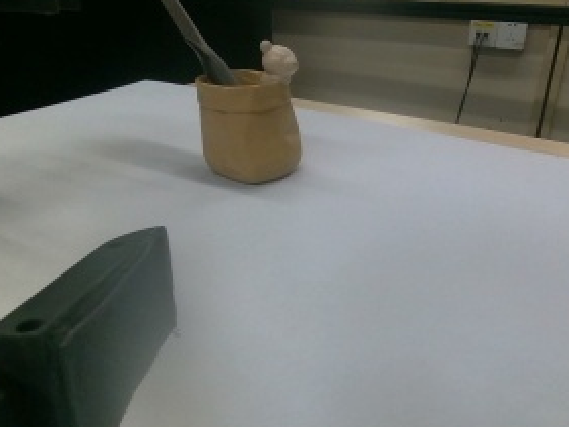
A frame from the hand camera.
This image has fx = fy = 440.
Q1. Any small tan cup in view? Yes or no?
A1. Yes

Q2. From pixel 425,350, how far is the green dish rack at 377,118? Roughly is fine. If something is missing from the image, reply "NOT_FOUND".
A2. NOT_FOUND

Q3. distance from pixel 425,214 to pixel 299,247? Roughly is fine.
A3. About 10 cm

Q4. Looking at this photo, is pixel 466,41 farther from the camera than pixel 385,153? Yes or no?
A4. Yes

